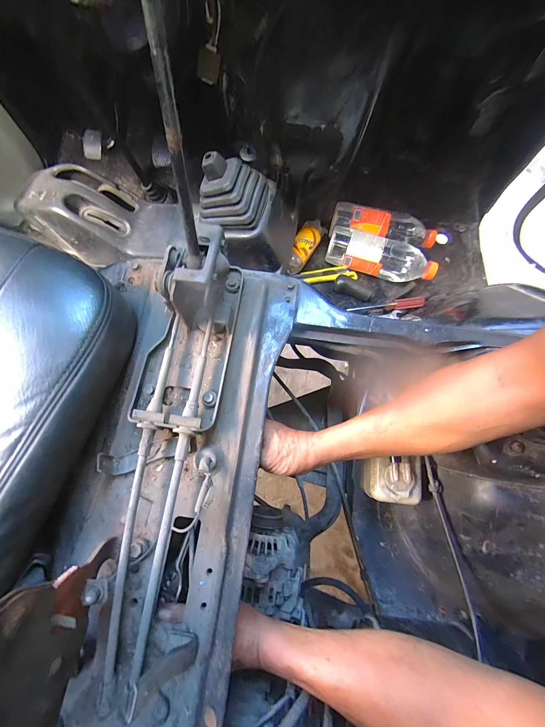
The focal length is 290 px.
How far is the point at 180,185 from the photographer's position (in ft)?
0.869

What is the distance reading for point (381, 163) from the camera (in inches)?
30.16

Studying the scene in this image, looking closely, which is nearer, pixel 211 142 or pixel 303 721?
pixel 303 721

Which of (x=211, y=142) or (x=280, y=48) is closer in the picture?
(x=280, y=48)

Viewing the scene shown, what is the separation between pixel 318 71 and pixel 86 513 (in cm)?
79.3

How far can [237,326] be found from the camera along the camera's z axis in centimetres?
39.1

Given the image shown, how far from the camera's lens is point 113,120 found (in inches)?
21.86

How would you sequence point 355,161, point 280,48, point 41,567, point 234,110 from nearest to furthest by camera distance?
1. point 41,567
2. point 280,48
3. point 234,110
4. point 355,161

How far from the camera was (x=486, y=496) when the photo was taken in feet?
1.262

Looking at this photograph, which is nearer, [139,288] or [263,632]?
[263,632]

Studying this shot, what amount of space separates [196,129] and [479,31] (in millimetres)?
525

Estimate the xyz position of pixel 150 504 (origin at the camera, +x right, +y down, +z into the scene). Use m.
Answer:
(-0.137, 0.159, 0.324)

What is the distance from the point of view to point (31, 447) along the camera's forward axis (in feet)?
0.887

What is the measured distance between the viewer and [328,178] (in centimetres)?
65.9

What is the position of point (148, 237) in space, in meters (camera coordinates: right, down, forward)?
(-0.268, -0.272, 0.621)

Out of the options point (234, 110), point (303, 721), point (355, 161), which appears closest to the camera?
point (303, 721)

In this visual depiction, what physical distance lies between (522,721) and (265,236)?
59.7 cm

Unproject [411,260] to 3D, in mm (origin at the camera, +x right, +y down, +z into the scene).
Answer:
(314, -233, 650)

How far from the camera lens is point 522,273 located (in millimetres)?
805

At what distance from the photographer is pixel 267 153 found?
0.568 meters

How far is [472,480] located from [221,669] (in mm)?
374

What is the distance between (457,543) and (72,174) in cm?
95.9
